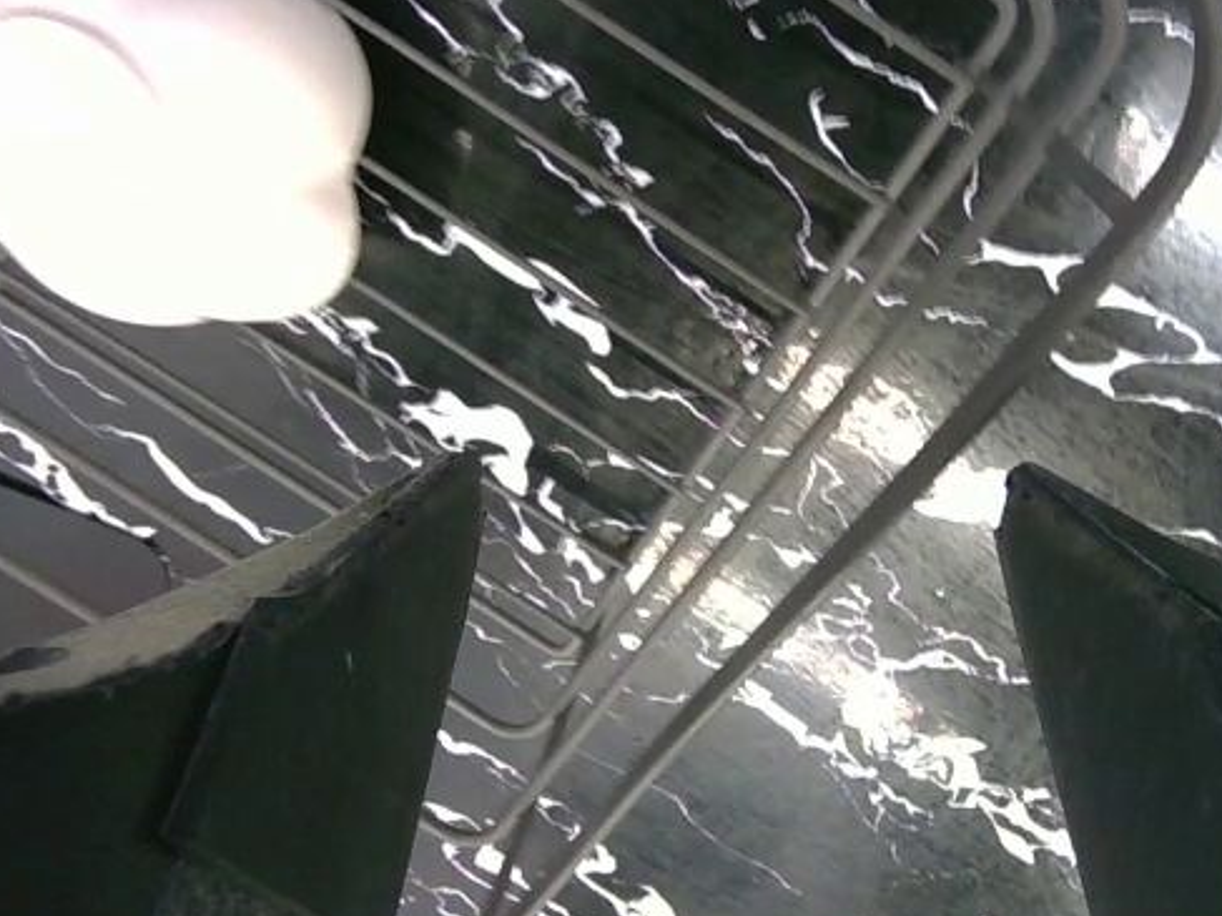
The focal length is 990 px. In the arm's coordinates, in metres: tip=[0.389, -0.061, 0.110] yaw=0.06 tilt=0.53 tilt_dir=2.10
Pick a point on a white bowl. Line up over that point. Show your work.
White bowl: pixel (144, 109)
Going straight down, the gripper lands at: (841, 282)
Error right in the picture: about -0.130 m
Error up in the picture: about 0.047 m
Picture right, in the arm's axes = (cos(yaw), sin(yaw)) = (cos(0.06), sin(0.06)) = (0.998, 0.060)
Picture up, in the arm's axes = (-sin(yaw), cos(yaw)) = (-0.060, 0.998)
Move = error right * picture right + error up * picture up = -0.130 * (0.998, 0.060) + 0.047 * (-0.060, 0.998) = (-0.133, 0.039) m
Target = tip + move = (0.389, -0.061) + (-0.133, 0.039) = (0.256, -0.022) m
Distance to move = sqrt((-0.133)^2 + 0.039^2) = 0.139 m
Lined up before moving (within 0.02 m)? 0.139 >= 0.02, so no
